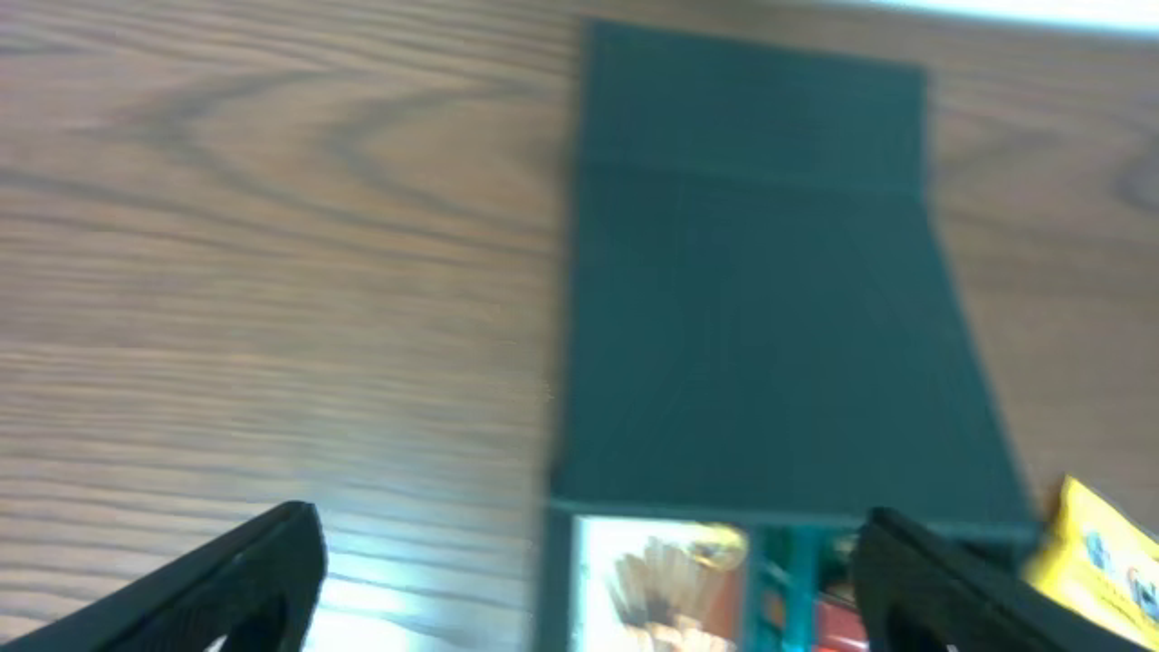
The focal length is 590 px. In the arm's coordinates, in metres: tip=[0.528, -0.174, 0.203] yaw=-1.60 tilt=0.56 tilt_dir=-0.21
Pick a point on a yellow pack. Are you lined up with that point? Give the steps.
Yellow pack: pixel (1092, 569)
Where the gripper would land: (533, 430)
Offset right in the image ≈ 0.288 m
Offset up in the image ≈ -0.068 m
Image right, in the arm's axes = (cos(yaw), sin(yaw)) = (cos(-1.60), sin(-1.60)) = (-0.029, -1.000)
Image up, in the arm's axes = (-sin(yaw), cos(yaw)) = (1.000, -0.029)
Move = offset right × image right + offset up × image up = 0.288 × (-0.029, -1.000) + (-0.068) × (1.000, -0.029) = (-0.076, -0.286) m
Target = tip + move = (0.528, -0.174) + (-0.076, -0.286) = (0.452, -0.460) m
Distance to move = √((-0.076)² + (-0.286)²) = 0.296 m
Lined up (within 0.02 m)? 0.296 ≥ 0.02, so no
